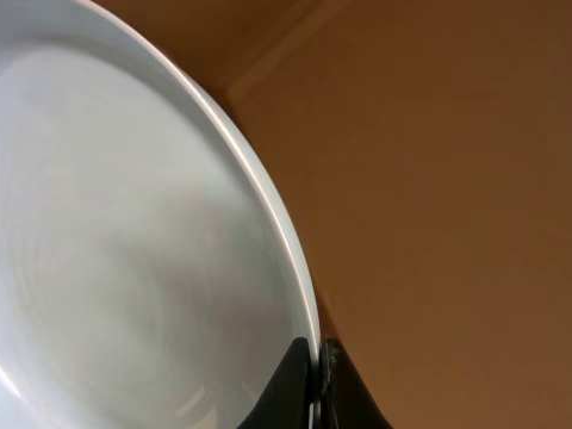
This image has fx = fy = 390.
The surface at (540,297) is at a depth of 43.0cm.
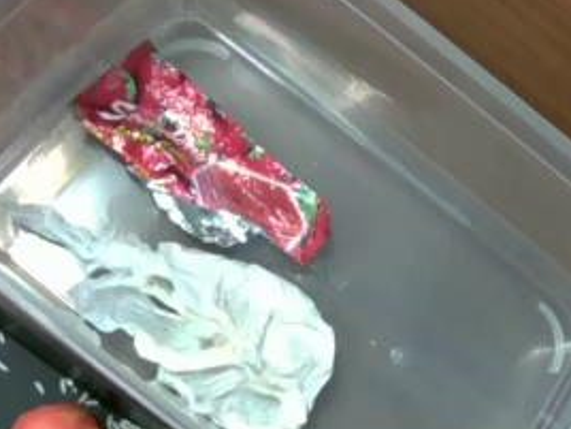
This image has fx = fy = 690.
The surface at (188,103) is at a depth of 36.8cm.
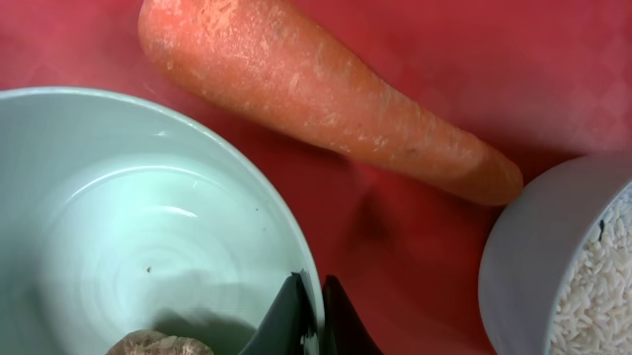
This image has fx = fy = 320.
The surface at (46,263) is at a depth of 10.5cm.
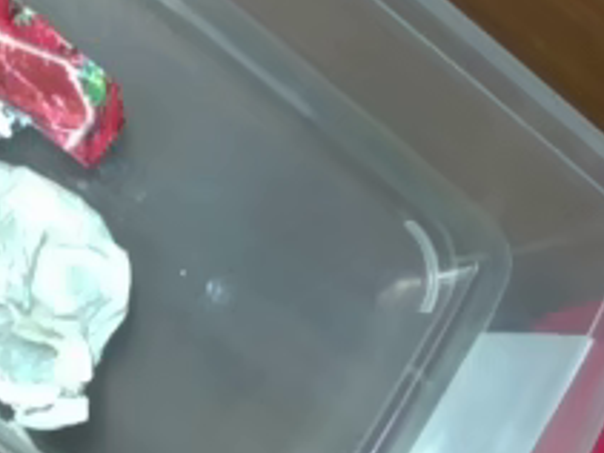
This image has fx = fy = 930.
The surface at (7,411) is at a depth of 28.8cm.
